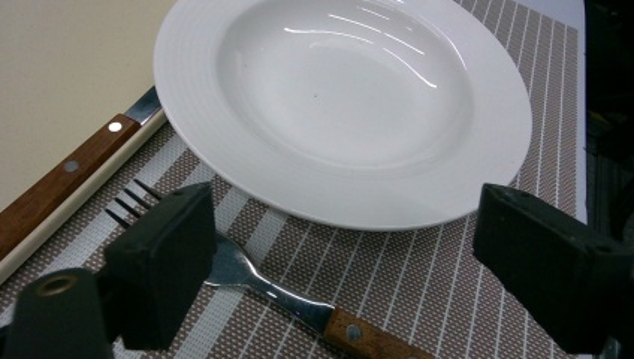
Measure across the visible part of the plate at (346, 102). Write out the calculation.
Actual size: about 18.9 cm
Edge pixels: (166, 115), (530, 115)
Size in the image = 530 - 166 = 364 px
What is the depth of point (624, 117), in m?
1.077
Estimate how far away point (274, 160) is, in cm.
14.7
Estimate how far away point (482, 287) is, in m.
0.162
